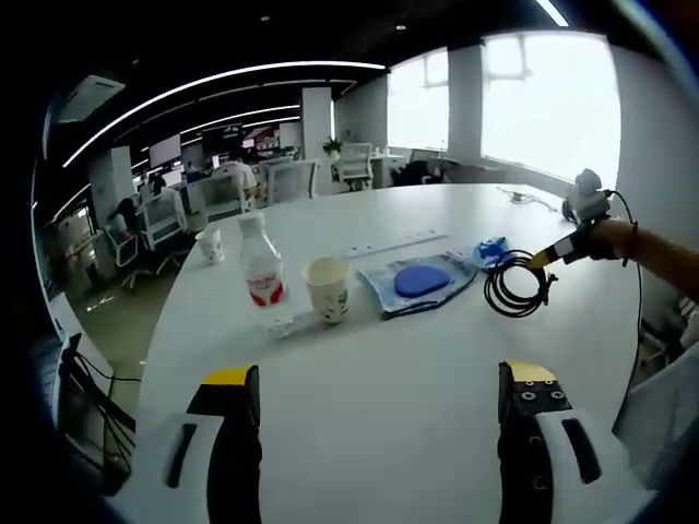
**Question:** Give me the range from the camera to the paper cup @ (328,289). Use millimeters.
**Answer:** Roughly 293 mm.

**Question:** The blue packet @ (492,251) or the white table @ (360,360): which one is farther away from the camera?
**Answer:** The blue packet is further.

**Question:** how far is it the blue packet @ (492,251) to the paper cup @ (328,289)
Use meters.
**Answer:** Somewhere around 0.385 m.

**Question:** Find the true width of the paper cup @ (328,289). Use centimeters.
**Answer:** 5.2 cm, roughly.

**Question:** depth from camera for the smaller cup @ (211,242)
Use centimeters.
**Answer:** Looks like 47.4 cm.

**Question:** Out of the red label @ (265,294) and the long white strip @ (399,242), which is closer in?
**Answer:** Should be the red label.

